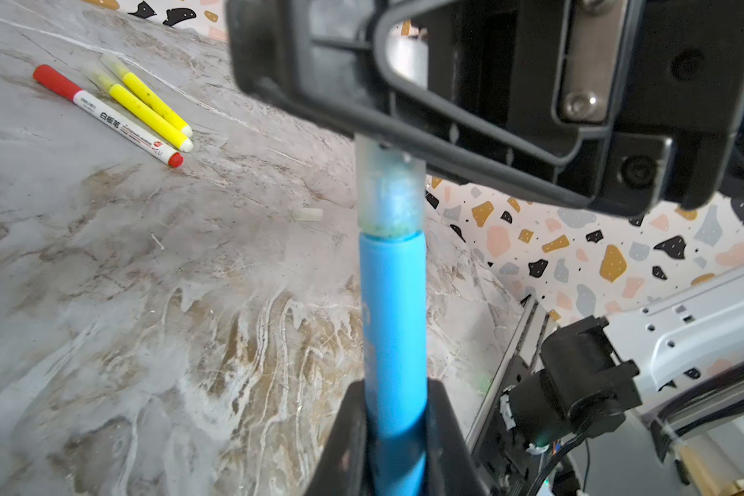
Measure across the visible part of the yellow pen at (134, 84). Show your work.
Real size ≈ 14.0 cm
Edge pixels: (103, 54), (189, 136)
Apparent size = √((189 - 103)² + (136 - 54)²) = 119 px
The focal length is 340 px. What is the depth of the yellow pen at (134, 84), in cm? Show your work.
Distance = focal length · real size / apparent size = 340 · 14.0 / 119 = 40.0 cm
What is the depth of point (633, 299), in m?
0.608
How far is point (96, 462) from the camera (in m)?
0.185
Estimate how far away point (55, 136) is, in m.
0.300
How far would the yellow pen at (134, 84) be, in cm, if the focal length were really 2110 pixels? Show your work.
Distance = focal length · real size / apparent size = 2110 · 14.0 / 119 = 248.2 cm
